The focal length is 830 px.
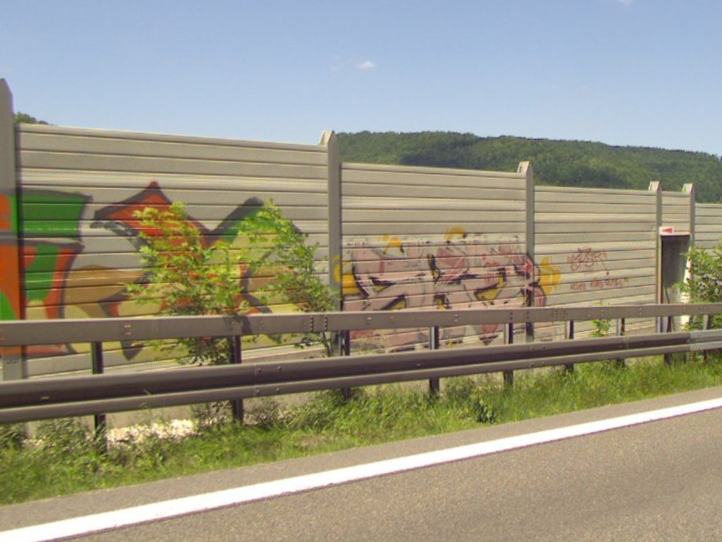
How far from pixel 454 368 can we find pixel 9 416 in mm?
4746

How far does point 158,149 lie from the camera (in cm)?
917

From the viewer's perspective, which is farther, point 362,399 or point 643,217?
point 643,217

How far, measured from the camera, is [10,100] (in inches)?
321

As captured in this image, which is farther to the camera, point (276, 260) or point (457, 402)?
point (457, 402)

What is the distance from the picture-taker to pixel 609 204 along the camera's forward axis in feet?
48.4

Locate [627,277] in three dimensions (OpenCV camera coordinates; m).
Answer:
(4.96, 0.12, 15.20)

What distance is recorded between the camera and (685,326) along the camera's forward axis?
1505 centimetres

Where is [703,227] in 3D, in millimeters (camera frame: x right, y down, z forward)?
(7124, -881, 16980)

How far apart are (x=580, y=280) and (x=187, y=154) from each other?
769cm

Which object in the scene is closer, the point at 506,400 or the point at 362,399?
the point at 362,399

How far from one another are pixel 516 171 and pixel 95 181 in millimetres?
6818

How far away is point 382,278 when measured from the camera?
1132 cm

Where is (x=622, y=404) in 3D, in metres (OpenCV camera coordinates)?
(3.23, 1.57, 10.07)

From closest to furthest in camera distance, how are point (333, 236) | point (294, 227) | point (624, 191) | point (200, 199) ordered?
point (294, 227) < point (200, 199) < point (333, 236) < point (624, 191)

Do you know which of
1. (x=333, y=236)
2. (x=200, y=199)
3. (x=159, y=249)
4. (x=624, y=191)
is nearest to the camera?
(x=159, y=249)

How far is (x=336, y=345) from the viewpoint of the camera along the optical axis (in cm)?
929

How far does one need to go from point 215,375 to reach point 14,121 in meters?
3.20

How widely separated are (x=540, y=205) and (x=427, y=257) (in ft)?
8.89

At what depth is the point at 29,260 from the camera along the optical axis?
8.38 m

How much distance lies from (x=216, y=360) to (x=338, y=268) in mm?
3004

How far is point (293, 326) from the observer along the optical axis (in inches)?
319

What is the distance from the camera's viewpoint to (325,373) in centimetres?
817
